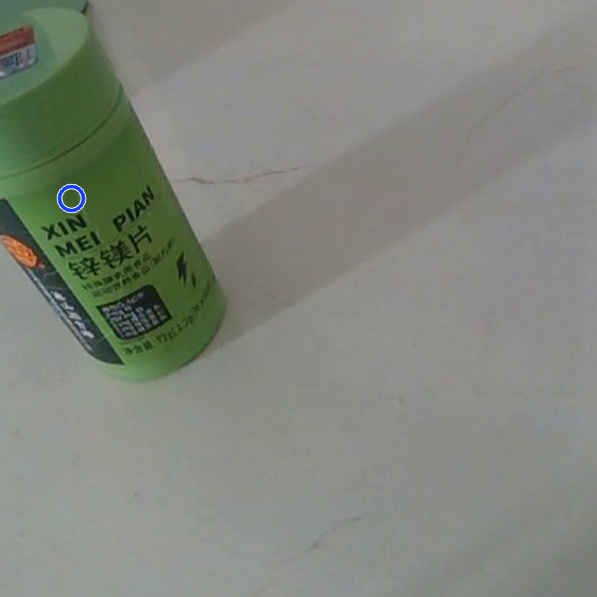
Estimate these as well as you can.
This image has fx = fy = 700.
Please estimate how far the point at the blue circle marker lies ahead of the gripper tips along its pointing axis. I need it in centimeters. About 9.1cm.
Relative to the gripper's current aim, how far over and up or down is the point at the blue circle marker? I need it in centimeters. Left 6.6cm, then up 0.4cm.
